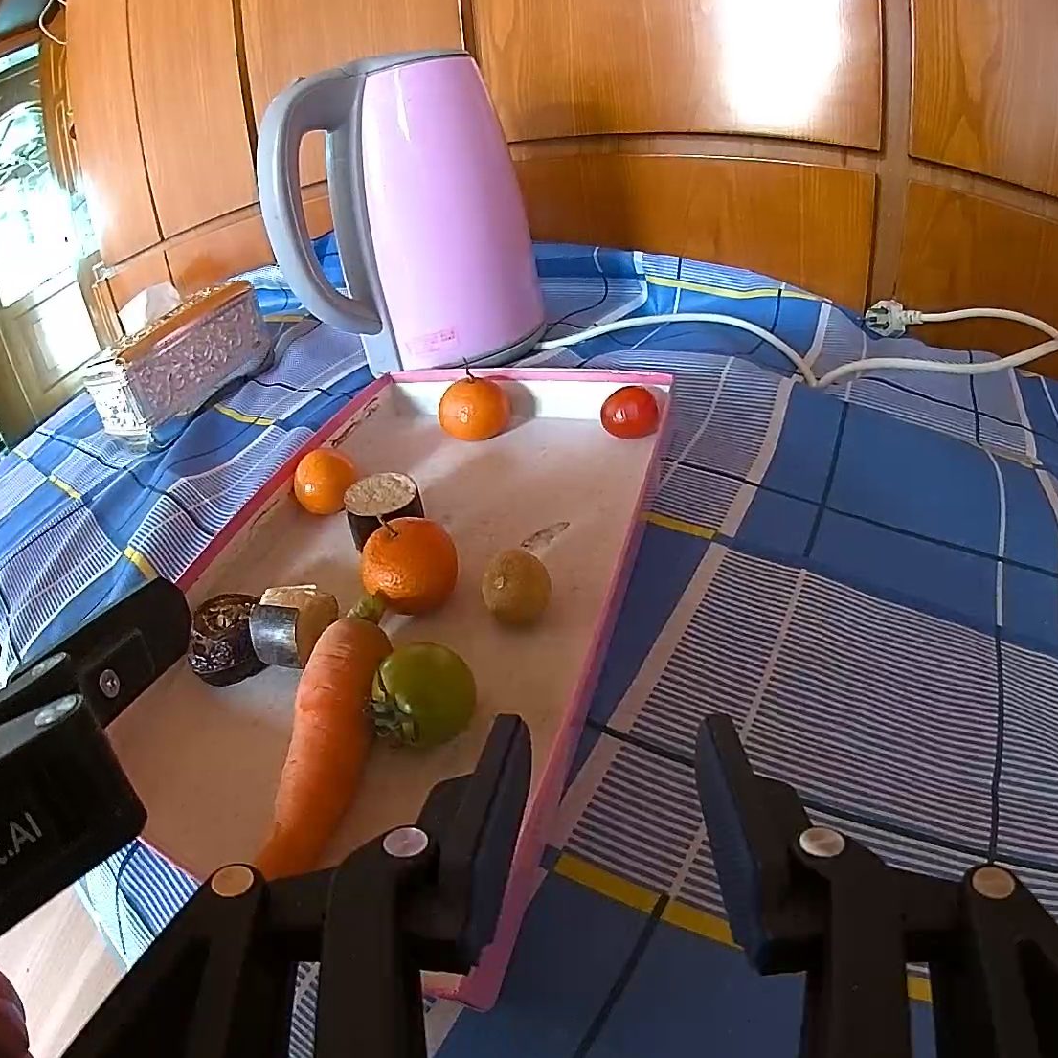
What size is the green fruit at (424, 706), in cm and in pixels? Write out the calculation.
True size ≈ 3.2 cm
Edges: (424, 642), (424, 746)
Apparent size = 746 - 642 = 104 px
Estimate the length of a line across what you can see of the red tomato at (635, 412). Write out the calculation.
True size ≈ 3.1 cm
Edges: (600, 412), (659, 412)
Apparent size = 659 - 600 = 59 px
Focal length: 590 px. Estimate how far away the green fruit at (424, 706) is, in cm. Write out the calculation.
Distance = focal length * true size / apparent size = 590 * 3.2 / 104 = 18.2 cm
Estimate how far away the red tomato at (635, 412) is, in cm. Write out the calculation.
Distance = focal length * true size / apparent size = 590 * 3.1 / 59 = 31.0 cm
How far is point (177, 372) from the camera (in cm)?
39.3
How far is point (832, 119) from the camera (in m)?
0.34
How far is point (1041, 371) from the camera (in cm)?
39.3
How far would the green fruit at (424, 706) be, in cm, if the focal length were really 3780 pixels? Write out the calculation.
Distance = focal length * true size / apparent size = 3780 * 3.2 / 104 = 116.3 cm
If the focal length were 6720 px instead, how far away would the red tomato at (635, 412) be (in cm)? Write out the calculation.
Distance = focal length * true size / apparent size = 6720 * 3.1 / 59 = 353.1 cm
